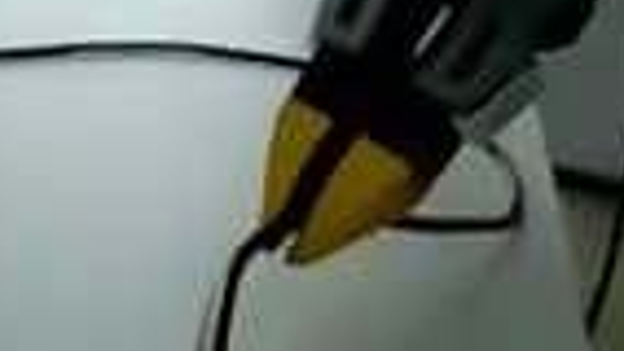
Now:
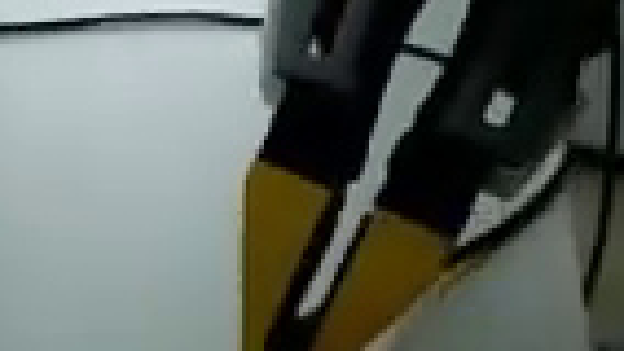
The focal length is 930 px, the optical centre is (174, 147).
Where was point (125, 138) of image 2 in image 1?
[101, 168]
